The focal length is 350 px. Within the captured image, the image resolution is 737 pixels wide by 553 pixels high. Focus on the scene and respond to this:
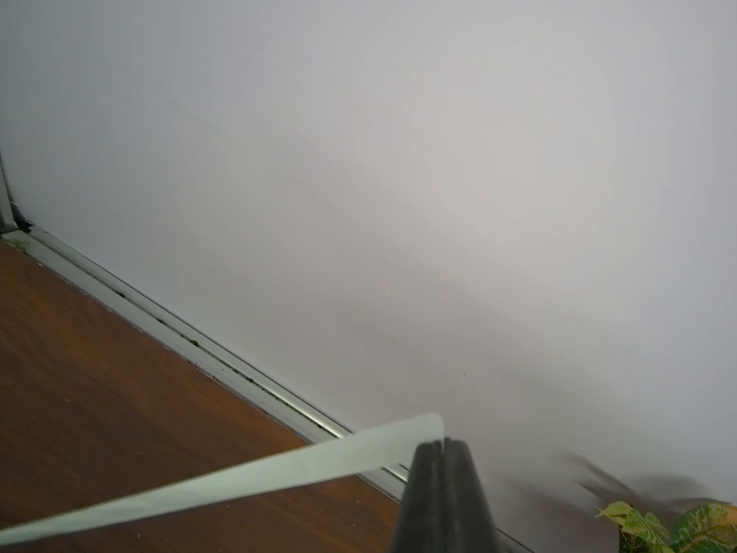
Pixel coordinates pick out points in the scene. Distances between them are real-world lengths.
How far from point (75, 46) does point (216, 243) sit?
226mm

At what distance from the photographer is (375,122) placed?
299mm

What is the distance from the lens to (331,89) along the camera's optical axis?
30.4 centimetres

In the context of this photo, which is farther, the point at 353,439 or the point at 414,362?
the point at 414,362

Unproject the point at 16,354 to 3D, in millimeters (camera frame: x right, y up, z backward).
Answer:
(-408, -85, -483)

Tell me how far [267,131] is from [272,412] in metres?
0.345

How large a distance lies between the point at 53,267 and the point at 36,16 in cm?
30.1

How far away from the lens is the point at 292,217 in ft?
1.242

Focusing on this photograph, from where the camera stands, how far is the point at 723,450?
0.280 metres

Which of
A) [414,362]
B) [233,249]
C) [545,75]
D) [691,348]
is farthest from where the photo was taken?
[233,249]

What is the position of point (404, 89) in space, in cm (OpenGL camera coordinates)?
(3.1, 14.1, -27.6)

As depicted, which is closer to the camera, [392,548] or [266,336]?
[392,548]

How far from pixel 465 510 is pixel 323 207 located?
0.316 meters

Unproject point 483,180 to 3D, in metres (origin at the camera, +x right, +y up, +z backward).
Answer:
(0.098, 0.075, -0.279)

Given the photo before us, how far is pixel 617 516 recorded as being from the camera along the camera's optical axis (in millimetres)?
309

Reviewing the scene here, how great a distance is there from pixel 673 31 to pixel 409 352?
0.330m

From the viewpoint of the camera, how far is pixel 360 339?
1.334ft

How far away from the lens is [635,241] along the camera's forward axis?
247mm

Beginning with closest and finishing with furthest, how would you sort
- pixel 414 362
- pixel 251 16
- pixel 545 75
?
pixel 545 75 → pixel 251 16 → pixel 414 362

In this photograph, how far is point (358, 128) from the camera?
12.12 inches

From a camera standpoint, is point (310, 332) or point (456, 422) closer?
point (456, 422)

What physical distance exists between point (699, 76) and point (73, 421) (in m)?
0.651

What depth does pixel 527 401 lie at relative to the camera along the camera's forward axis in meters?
0.348
